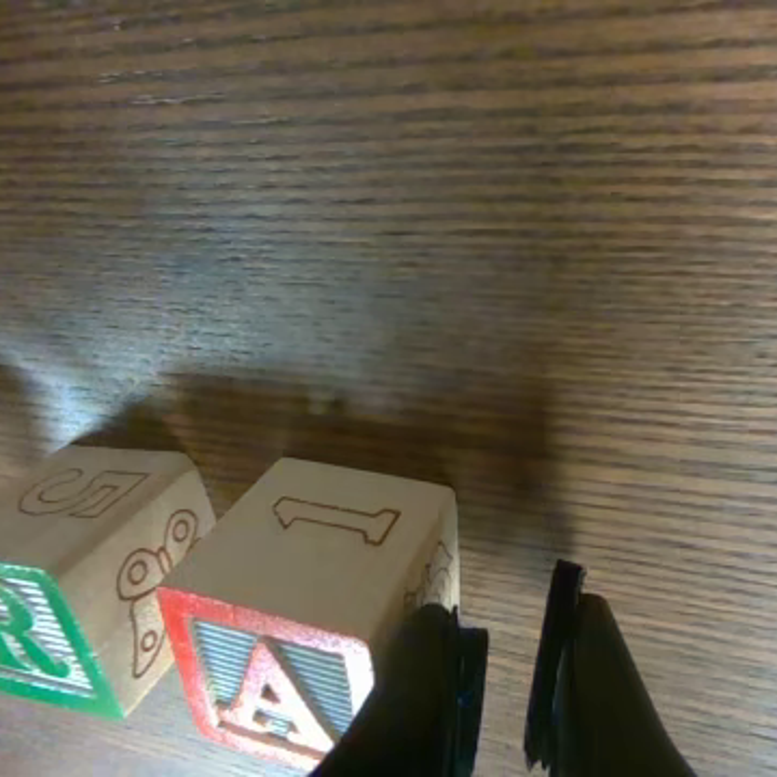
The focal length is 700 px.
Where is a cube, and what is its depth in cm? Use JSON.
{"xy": [326, 557], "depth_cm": 9.0}
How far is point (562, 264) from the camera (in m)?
0.08
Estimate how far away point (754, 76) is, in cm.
7.0
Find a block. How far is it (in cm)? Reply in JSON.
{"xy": [44, 573], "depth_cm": 9.2}
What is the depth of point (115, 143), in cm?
9.6
